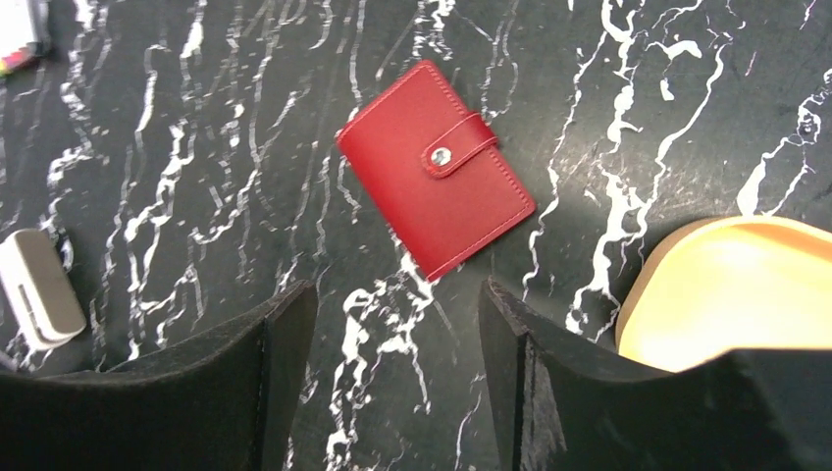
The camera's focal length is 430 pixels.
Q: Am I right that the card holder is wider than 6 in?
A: no
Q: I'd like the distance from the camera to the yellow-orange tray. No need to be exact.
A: 8 in
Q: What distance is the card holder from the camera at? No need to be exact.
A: 9 in
